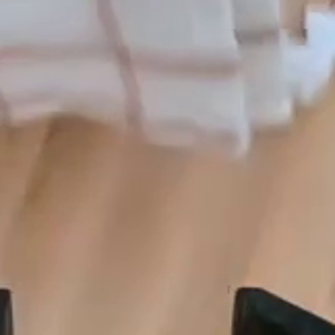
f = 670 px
Which is nearer to the camera, would you say: the surface at x=67, y=75 or the small white tag at x=327, y=38? Tell me briefly.
The surface at x=67, y=75, I think.
Which is nearer to the camera, would you say: the surface at x=17, y=290 or the surface at x=305, y=135? Tell me briefly.
The surface at x=17, y=290, I think.
Which is nearer to the camera, would you say: the surface at x=48, y=38 or the surface at x=195, y=178? Tell me briefly.
The surface at x=48, y=38, I think.
Work out how far the surface at x=129, y=244 is from the camera's viewpoint. Answer in a sentence.
I'd estimate 13.7 in.
Say the depth of the surface at x=36, y=278. Tell me briefly.
13.2 in or so.
